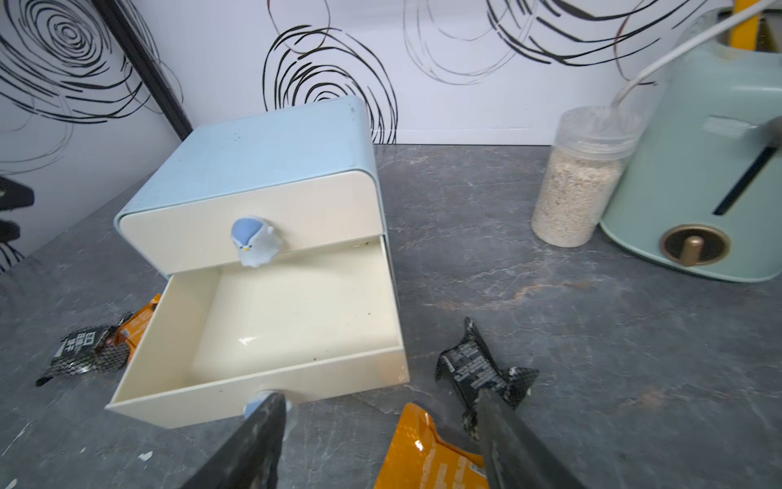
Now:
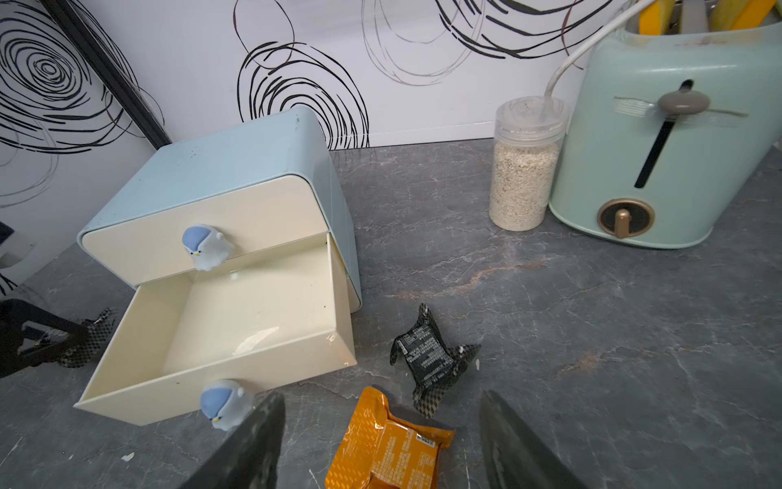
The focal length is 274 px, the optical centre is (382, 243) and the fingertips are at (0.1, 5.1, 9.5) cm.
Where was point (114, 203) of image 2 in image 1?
[153, 184]
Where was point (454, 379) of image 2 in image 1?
[507, 404]
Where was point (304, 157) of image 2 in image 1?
[364, 151]
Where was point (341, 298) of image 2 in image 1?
[396, 308]
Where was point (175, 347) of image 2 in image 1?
[205, 344]
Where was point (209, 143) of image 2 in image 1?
[253, 127]
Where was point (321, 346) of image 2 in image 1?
[381, 362]
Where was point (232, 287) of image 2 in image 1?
[265, 282]
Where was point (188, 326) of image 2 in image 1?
[218, 321]
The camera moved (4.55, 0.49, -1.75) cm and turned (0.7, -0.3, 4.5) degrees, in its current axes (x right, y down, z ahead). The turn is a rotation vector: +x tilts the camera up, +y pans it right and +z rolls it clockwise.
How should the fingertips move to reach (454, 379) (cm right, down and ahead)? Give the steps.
Same point in image 1: (507, 404)
Lens distortion: small
Without the rotation = (507, 404) rotated by (-0.7, 0.3, -4.5) degrees = (522, 398)
Parallax in x = 522 - 454 = 68 px
Pixels from centre = 522 - 382 = 140 px
Depth = (focal length * move right - pixels from centre * move ahead) / parallax = (274 * 4.55 - 140 * (-1.75)) / 68 = (1246.7 - (-245)) / 68 = 1491.7 / 68 = 21.9 cm
Right of the camera ≈ 5.7 cm
Down from the camera ≈ 10.1 cm
From the fingertips = (right, down, depth) - fingertips = (5.7, 10.1, 21.9) - (0.1, 5.1, 9.5) = (5.6, 5.0, 12.4) cm
Would closing now pinch that exact spot? no
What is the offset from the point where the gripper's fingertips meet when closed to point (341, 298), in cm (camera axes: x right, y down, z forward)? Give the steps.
Same point in image 1: (396, 308)
Lens distortion: small
Without the rotation = (396, 308) rotated by (-0.7, 0.3, -4.5) degrees = (403, 310)
Parallax in x = 403 - 341 = 62 px
Pixels from centre = 403 - 382 = 21 px
Depth = (focal length * move right - pixels from centre * move ahead) / parallax = (274 * 4.55 - 21 * (-1.75)) / 62 = (1246.7 - (-36.75)) / 62 = 1283.45 / 62 = 20.7 cm
Right of the camera ≈ -3.1 cm
Down from the camera ≈ 3.9 cm
From the fingertips = (right, down, depth) - fingertips = (-3.1, 3.9, 20.7) - (0.1, 5.1, 9.5) = (-3.2, -1.2, 11.2) cm
Would closing now pinch that exact spot? no
